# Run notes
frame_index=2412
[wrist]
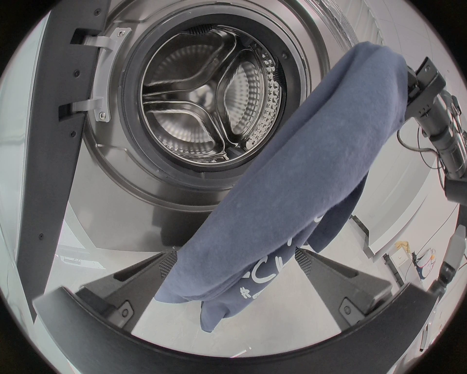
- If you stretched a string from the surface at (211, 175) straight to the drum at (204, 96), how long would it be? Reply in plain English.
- It's about 31.6 cm.
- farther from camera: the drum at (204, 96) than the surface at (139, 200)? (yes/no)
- yes
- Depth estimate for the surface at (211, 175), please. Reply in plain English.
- That's 29.2 cm.
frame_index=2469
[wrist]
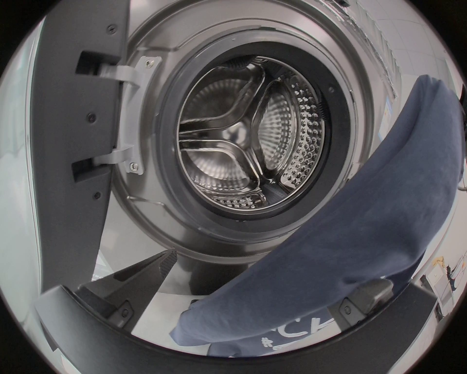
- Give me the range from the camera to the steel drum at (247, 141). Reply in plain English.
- 44.3 cm, roughly.
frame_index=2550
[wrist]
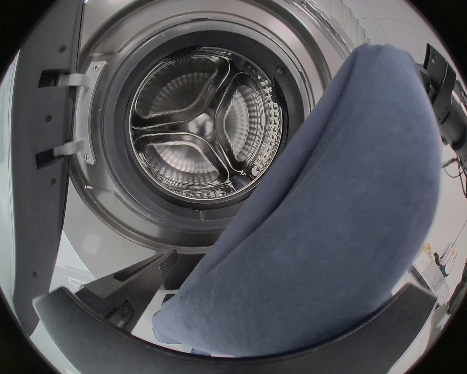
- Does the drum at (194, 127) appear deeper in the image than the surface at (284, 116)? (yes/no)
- yes
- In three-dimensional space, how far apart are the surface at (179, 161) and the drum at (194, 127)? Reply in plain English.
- That's roughly 14.2 cm.
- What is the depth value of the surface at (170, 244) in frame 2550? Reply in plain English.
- Roughly 23.0 cm.
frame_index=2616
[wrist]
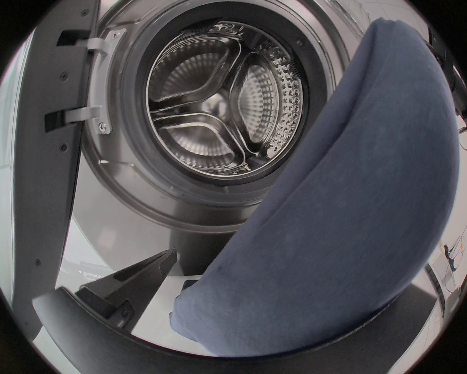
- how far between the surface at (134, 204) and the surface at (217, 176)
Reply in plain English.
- They're about 17.2 cm apart.
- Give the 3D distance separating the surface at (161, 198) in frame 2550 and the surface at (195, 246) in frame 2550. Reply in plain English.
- About 12.7 cm apart.
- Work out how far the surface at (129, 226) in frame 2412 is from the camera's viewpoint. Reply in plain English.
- Somewhere near 25.9 cm.
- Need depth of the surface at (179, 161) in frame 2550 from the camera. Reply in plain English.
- Estimated at 45.1 cm.
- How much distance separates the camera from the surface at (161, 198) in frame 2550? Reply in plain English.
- Roughly 21.6 cm.
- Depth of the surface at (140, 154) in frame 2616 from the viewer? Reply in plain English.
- It's 14.5 cm away.
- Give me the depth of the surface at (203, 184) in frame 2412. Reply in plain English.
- Its depth is about 26.8 cm.
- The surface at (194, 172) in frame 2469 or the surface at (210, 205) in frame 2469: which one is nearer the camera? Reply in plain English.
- The surface at (210, 205) in frame 2469 is the nearer one.
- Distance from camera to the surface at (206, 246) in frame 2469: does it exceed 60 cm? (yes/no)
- no
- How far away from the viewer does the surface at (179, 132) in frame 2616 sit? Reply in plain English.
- Close to 40.4 cm.
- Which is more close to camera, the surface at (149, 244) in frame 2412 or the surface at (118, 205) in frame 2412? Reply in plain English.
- Going with the surface at (118, 205) in frame 2412.
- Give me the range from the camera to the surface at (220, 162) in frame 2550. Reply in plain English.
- 50.7 cm from the camera.
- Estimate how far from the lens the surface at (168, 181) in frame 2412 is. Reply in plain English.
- 23.2 cm.
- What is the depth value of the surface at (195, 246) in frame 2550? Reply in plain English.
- I'd estimate 25.6 cm.
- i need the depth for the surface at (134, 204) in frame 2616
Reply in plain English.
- Estimated at 17.2 cm.
